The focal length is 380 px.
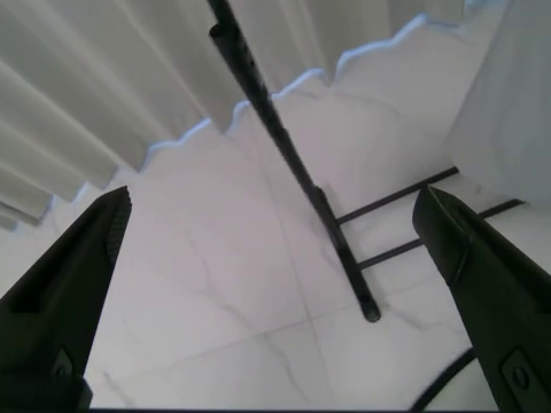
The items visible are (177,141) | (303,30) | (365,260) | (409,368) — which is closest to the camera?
(409,368)

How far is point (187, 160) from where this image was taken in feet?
4.50

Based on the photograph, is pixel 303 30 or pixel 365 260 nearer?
pixel 365 260

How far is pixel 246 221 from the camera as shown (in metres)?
1.17

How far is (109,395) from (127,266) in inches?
15.72

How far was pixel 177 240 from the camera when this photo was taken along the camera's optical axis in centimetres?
122.8

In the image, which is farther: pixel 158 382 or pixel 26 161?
pixel 26 161

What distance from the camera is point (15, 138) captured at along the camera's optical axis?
116.7cm

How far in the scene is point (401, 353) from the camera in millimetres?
887

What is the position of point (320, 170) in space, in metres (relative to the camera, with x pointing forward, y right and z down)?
(1.171, 0.137, -0.111)

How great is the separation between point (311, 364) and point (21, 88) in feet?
3.69

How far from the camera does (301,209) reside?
44.62 inches

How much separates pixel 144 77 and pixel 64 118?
292 mm

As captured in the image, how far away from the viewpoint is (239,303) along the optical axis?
106.1cm

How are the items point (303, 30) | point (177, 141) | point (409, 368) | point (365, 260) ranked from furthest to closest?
point (177, 141) > point (303, 30) > point (365, 260) > point (409, 368)

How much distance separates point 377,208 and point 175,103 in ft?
2.52

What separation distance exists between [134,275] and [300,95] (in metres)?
0.85

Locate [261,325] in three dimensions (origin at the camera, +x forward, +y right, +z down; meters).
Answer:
(1.015, -0.040, 0.324)

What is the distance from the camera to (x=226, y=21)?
387 millimetres

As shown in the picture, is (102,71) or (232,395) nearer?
(232,395)

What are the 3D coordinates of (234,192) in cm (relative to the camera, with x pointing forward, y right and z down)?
(124.0, -13.8, -4.7)

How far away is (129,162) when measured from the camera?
1374 millimetres

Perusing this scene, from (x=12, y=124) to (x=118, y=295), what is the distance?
64.3 cm
